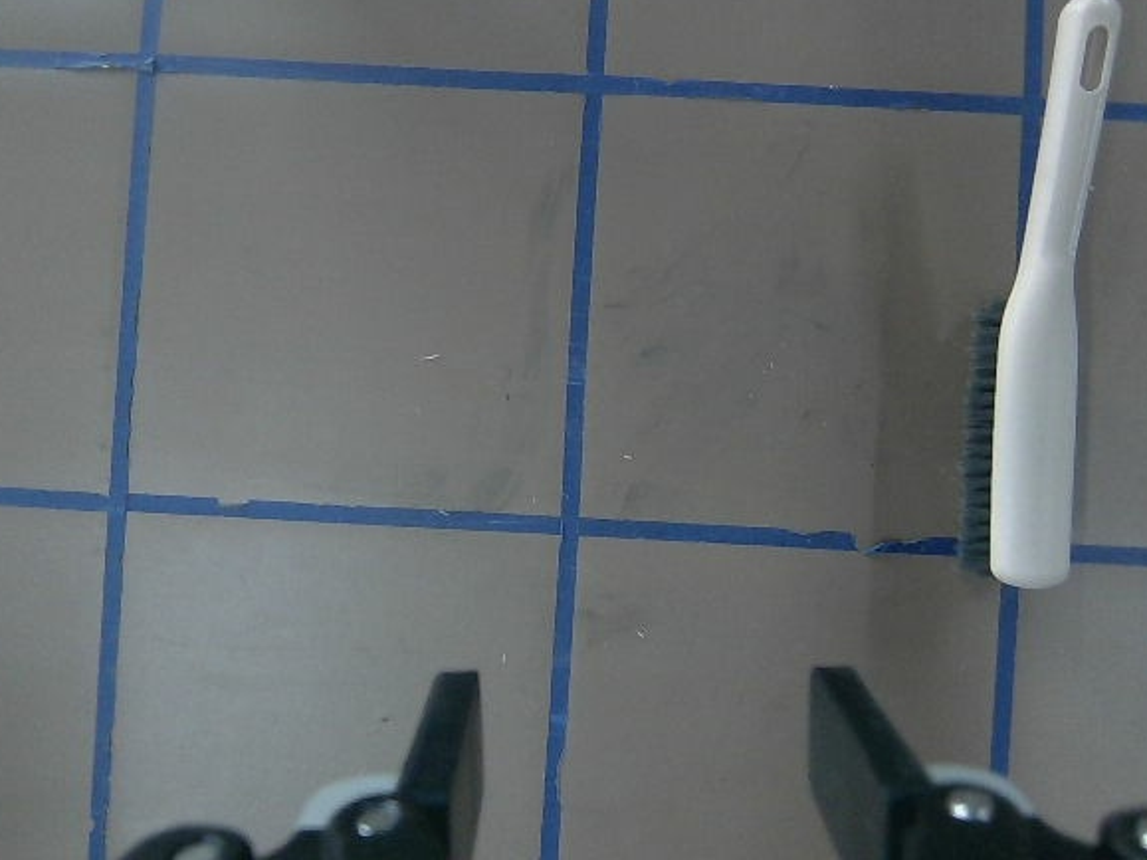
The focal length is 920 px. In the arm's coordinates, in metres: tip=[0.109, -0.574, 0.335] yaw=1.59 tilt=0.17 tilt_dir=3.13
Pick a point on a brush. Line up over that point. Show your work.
Brush: pixel (1023, 385)
Going straight down, the gripper lands at: (603, 537)
Offset right in the image: about 0.198 m
Offset up in the image: about 0.073 m
Image right, in the arm's axes = (cos(yaw), sin(yaw)) = (cos(1.59), sin(1.59)) = (-0.019, 1.000)
Image up, in the arm's axes = (-sin(yaw), cos(yaw)) = (-1.000, -0.019)
Move = offset right * image right + offset up * image up = 0.198 * (-0.019, 1.000) + 0.073 * (-1.000, -0.019) = (-0.077, 0.197) m
Goal = tip + move = (0.109, -0.574) + (-0.077, 0.197) = (0.032, -0.377) m
Distance to move = sqrt((-0.077)^2 + 0.197^2) = 0.212 m
Lined up before moving (within 0.02 m)? 0.212 >= 0.02, so no
